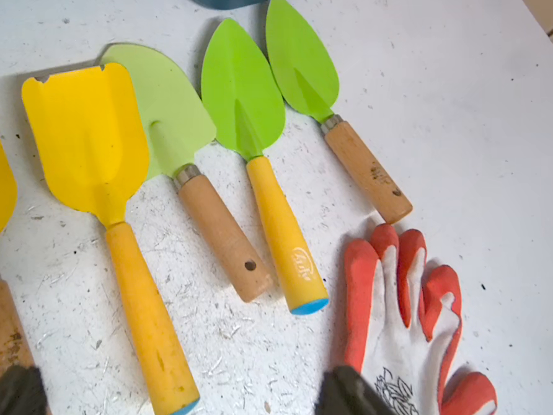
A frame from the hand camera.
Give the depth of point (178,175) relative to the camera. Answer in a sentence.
Point (178,175) sits about 10.9 inches away.
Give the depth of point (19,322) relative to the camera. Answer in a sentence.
Point (19,322) sits about 8.0 inches away.
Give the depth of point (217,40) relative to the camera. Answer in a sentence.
Point (217,40) sits about 12.8 inches away.
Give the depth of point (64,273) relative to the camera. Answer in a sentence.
Point (64,273) sits about 9.2 inches away.
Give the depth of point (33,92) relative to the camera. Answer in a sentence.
Point (33,92) sits about 8.9 inches away.
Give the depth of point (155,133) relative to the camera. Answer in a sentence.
Point (155,133) sits about 11.1 inches away.
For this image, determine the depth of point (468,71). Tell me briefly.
18.9 inches, roughly.
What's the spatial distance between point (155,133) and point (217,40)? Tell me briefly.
~3.8 inches
